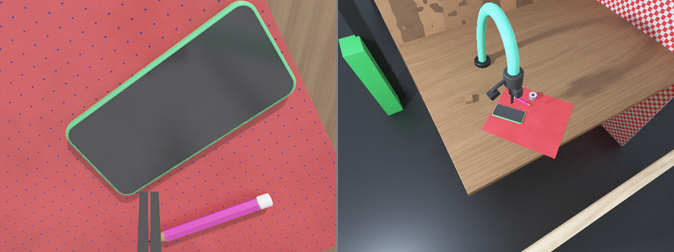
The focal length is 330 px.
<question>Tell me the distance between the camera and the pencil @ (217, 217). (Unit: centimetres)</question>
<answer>25.8 centimetres</answer>
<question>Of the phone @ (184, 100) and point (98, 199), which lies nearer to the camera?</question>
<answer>the phone @ (184, 100)</answer>
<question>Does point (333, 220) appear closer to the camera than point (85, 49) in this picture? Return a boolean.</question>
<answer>false</answer>
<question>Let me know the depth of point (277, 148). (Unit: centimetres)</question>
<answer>24.4 centimetres</answer>
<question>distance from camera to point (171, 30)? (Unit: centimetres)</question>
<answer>20.4 centimetres</answer>
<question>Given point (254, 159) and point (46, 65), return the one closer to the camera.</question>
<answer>point (46, 65)</answer>
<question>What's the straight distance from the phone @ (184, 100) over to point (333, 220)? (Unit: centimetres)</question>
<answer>16.8 centimetres</answer>
